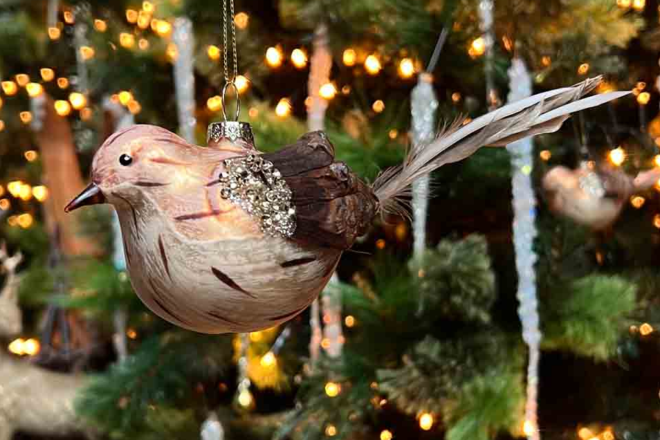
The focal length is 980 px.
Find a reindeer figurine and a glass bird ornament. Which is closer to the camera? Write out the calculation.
Reindeer figurine: at (14, 382), depth ≈ 67.4 cm
Glass bird ornament: at (269, 209), depth ≈ 27.0 cm
Compare the depths: 27.0 < 67.4
Closer: glass bird ornament
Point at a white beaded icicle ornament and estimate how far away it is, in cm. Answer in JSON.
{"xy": [526, 260], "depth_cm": 43.2}
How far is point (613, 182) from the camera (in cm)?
42.3
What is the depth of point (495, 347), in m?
0.44
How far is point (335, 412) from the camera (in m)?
0.46
